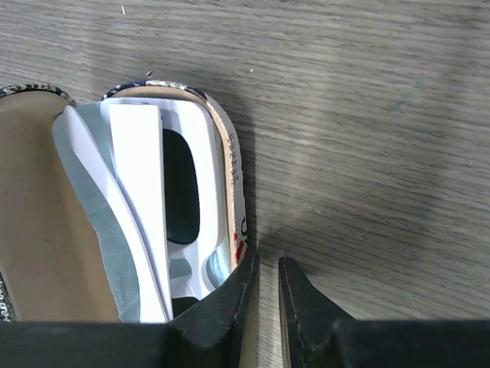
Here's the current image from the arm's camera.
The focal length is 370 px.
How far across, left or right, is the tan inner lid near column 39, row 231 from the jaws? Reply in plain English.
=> Close to 79 millimetres to the left.
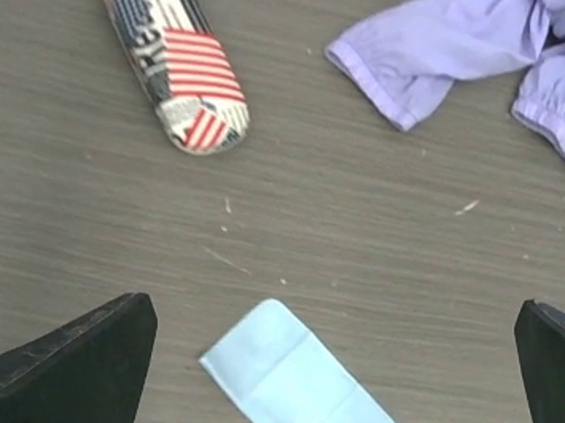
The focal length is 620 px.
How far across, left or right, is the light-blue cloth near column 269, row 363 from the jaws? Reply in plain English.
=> Close to 48 millimetres to the left.
